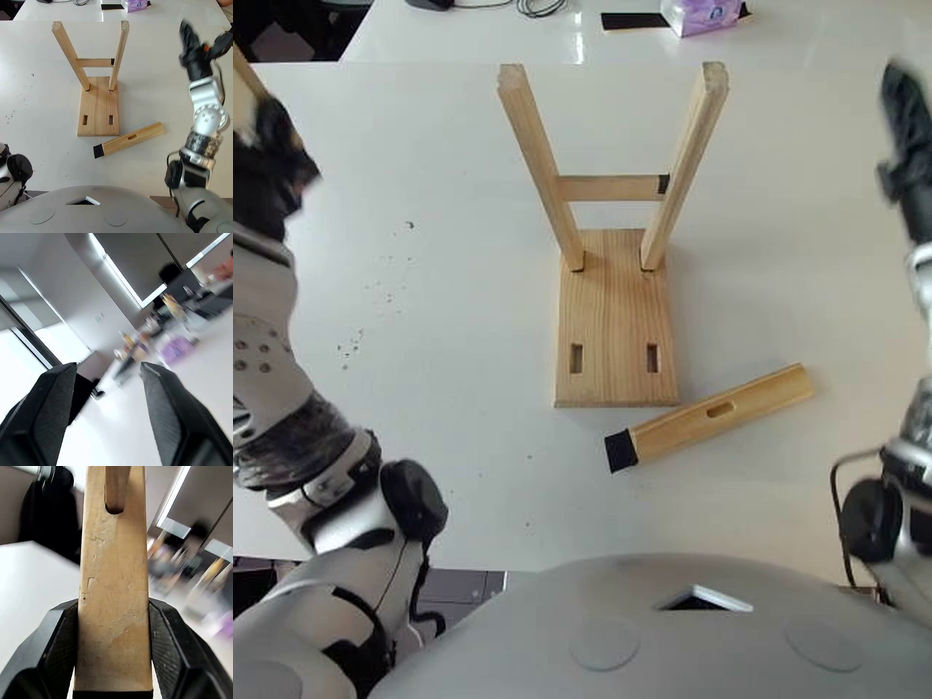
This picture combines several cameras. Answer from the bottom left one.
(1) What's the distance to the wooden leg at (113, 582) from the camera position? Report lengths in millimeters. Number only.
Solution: 84
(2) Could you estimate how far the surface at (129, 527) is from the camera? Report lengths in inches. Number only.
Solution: 3.6
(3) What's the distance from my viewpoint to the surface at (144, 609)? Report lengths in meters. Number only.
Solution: 0.081
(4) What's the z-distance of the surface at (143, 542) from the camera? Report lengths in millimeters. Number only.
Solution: 90
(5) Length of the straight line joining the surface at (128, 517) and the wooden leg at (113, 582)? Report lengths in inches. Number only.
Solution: 1.6
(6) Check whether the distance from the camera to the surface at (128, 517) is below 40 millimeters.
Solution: nope
